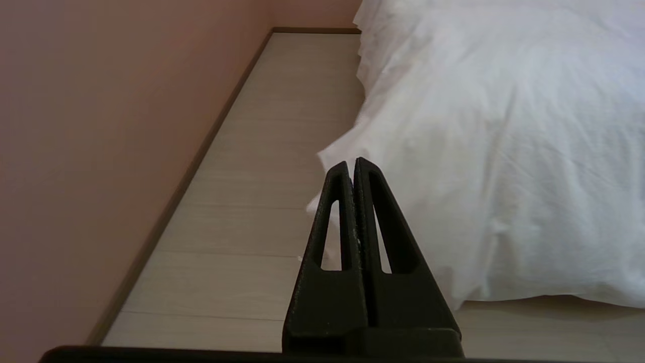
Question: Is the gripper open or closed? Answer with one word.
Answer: Closed

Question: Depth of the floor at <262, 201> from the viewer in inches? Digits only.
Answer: 44.1

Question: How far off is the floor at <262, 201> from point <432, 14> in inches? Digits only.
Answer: 28.9

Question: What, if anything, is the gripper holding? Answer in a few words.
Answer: Nothing

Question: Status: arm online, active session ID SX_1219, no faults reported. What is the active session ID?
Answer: SX_1219

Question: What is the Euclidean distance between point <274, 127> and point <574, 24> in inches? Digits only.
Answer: 43.4

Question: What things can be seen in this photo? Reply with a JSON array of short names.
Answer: ["black gripper", "white bedding", "floor", "wall", "baseboard"]

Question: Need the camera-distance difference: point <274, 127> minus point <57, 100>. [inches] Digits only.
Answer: 33.9

